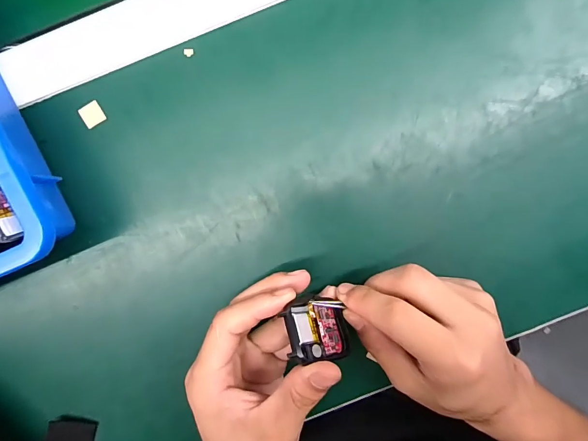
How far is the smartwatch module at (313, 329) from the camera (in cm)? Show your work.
Edges: (310, 294), (310, 364)
Physical size ~ 4.2 cm
Size in the image = 364 - 294 = 70 px
Focal length ~ 360 px
Depth = focal length * physical size / size in the image = 360 * 4.2 / 70 = 21.6 cm
